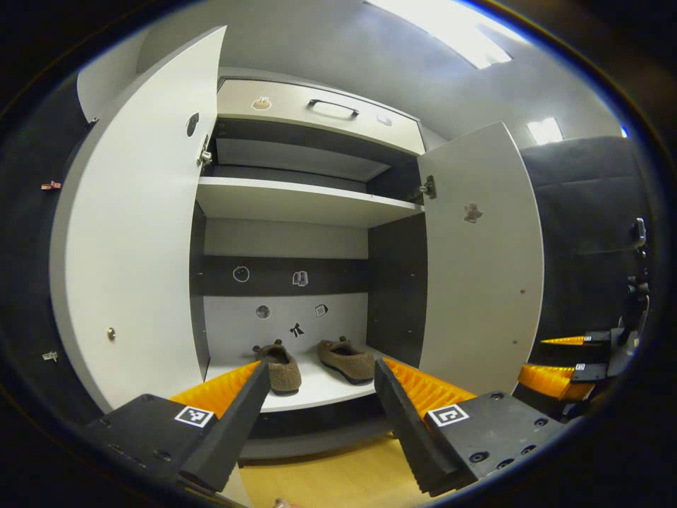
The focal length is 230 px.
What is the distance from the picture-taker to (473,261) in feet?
1.187

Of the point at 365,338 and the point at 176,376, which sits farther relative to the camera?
the point at 365,338

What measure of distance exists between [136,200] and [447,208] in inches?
19.44

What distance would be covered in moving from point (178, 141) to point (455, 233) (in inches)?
18.79

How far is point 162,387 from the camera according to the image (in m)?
0.122

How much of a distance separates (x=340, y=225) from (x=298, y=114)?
37.8 centimetres

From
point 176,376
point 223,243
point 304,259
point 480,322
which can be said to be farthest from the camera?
point 304,259

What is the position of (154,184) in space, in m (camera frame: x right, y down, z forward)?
(-0.157, -0.070, 0.137)

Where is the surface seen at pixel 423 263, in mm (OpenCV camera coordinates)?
(194, 24, 489)

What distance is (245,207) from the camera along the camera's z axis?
1.526 feet

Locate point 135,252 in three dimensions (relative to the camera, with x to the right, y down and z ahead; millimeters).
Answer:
(-151, -2, 118)

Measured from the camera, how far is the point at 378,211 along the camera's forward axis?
519mm

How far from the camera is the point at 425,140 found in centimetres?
51.6

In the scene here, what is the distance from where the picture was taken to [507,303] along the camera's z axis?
0.285 metres

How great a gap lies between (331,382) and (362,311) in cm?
29.6

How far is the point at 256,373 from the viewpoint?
0.121m

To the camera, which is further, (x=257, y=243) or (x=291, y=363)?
(x=257, y=243)

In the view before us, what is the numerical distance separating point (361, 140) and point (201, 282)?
542 mm

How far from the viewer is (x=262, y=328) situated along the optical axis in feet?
1.829

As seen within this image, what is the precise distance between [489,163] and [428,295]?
335mm

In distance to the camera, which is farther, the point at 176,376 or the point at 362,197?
the point at 362,197

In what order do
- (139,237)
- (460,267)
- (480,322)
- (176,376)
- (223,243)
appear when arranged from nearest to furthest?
(139,237) < (176,376) < (480,322) < (460,267) < (223,243)

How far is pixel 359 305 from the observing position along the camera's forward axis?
67.8 cm
